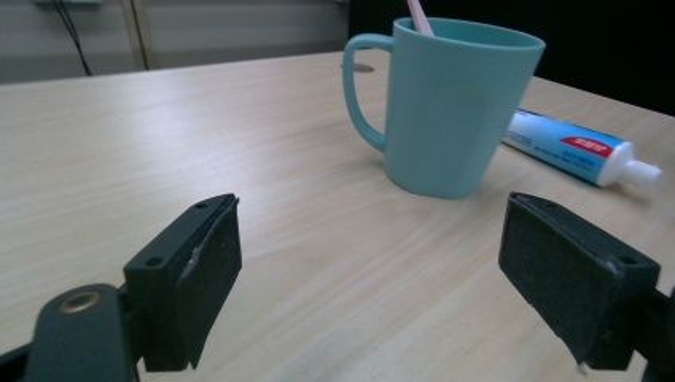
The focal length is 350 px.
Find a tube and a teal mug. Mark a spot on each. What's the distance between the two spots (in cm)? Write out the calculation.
Tube: at (577, 148), depth: about 26.4 cm
Teal mug: at (462, 69), depth: about 17.9 cm
Gap in the image plane: about 12.3 cm
Depth gap = 26.4 - 17.9 = 8.5 cm
Total distance = sqrt(gap in the image plane^2 + depth gap^2) = sqrt(12.3^2 + 8.5^2) = 15.0 cm
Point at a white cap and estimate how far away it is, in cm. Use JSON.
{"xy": [640, 174], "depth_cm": 24.3}
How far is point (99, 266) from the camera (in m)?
0.164
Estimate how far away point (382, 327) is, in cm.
15.1
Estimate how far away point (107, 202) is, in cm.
20.3
